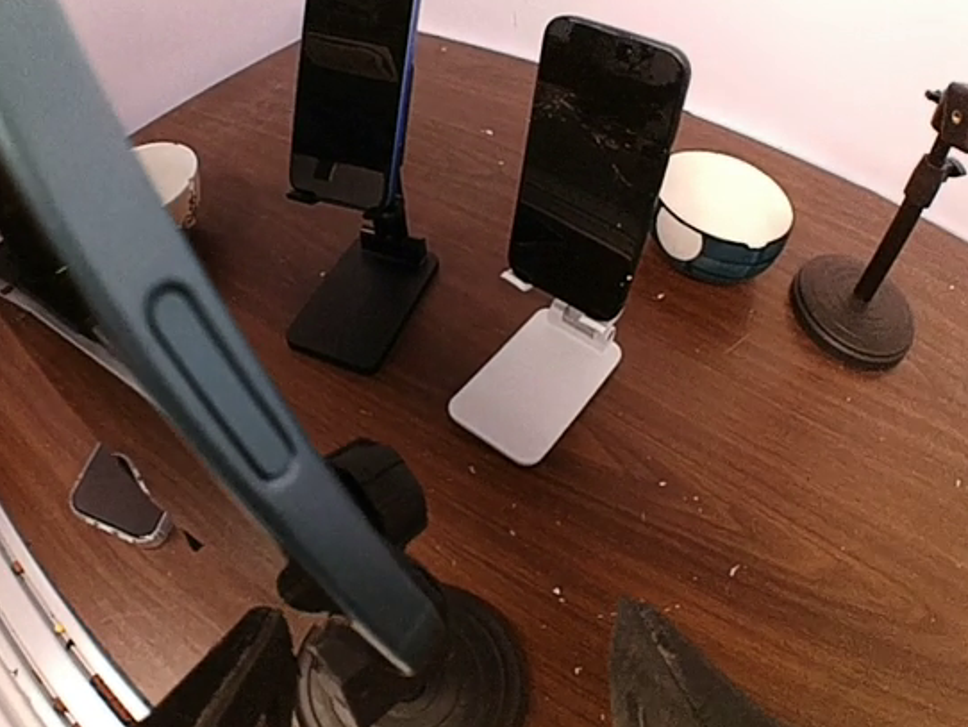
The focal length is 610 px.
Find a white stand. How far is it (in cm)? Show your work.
Location: (542, 379)
Edge pixels: (505, 345), (583, 408)
Size in pixels = √((583 - 505)² + (408 - 345)²) = 100 px
True size ≈ 6.6 cm
Depth = focal length × true size / size in pixels = 610 × 6.6 / 100 = 40.3 cm
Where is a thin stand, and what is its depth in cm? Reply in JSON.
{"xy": [354, 317], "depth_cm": 41.2}
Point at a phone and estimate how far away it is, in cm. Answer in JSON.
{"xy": [608, 99], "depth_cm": 25.3}
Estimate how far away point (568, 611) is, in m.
0.28
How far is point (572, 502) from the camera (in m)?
0.32
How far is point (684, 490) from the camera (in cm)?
32.3
